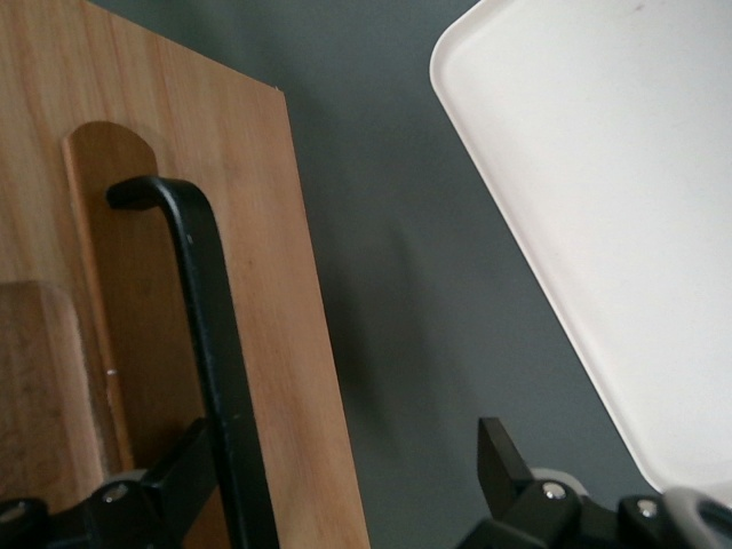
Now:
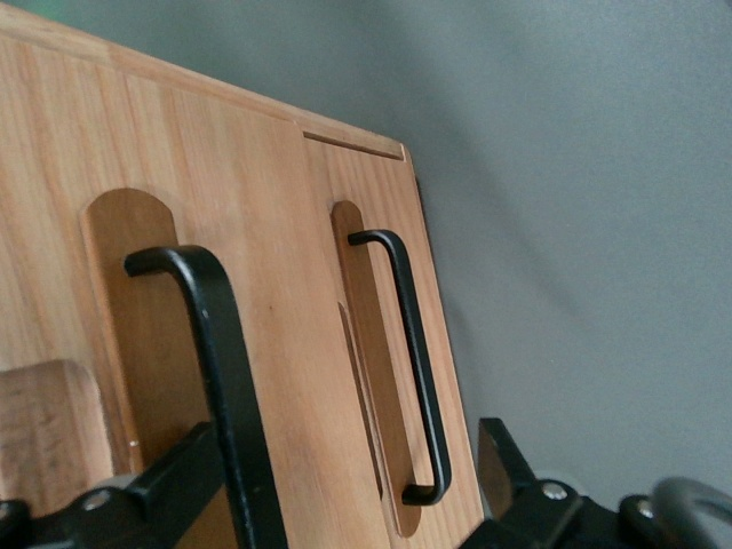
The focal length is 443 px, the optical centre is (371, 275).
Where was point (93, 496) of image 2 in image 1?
on the gripper
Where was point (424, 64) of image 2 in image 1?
hidden
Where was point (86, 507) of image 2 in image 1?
on the gripper
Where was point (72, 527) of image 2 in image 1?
on the gripper
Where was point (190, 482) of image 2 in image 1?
on the gripper
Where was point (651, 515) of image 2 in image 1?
on the gripper
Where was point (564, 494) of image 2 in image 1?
on the gripper
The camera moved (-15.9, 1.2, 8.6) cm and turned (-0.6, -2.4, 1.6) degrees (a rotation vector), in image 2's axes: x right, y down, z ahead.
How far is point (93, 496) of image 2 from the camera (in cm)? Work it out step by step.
Same point in image 1: it moves with the camera, so can't triangulate
Depth: about 9.8 cm
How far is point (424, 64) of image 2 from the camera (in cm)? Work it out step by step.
Same point in image 1: hidden, so can't triangulate
Depth: about 36.2 cm
